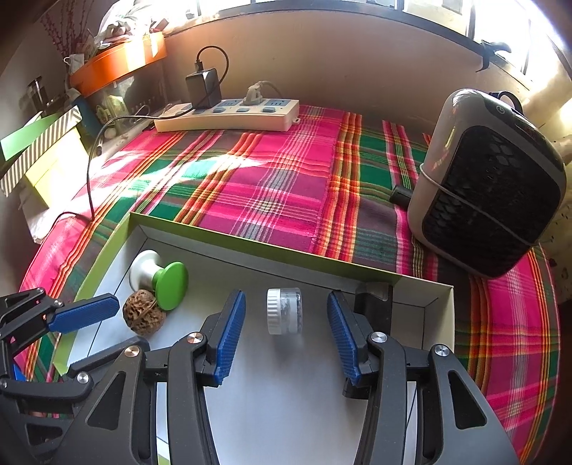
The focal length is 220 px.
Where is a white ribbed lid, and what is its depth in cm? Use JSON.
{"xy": [273, 311], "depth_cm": 11.0}
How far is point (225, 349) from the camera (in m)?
0.076
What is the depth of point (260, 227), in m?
0.177
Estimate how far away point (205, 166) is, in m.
0.233
